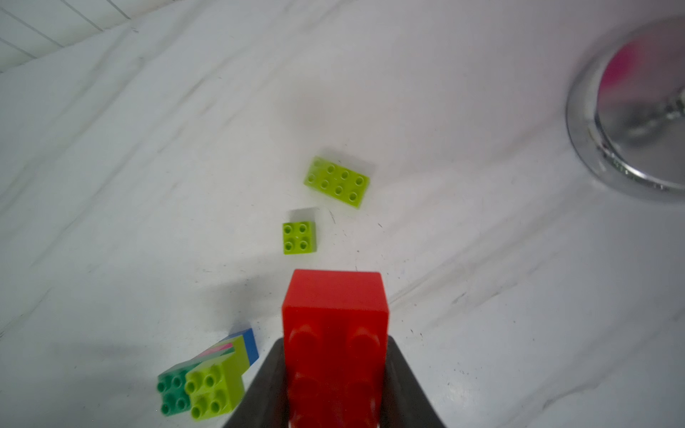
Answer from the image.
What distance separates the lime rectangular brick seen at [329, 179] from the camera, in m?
0.253 m.
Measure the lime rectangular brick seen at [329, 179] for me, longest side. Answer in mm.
64 mm.
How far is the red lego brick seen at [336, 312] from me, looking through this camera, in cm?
7.6 cm.
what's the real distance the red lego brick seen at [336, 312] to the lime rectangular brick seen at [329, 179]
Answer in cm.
18.8 cm.
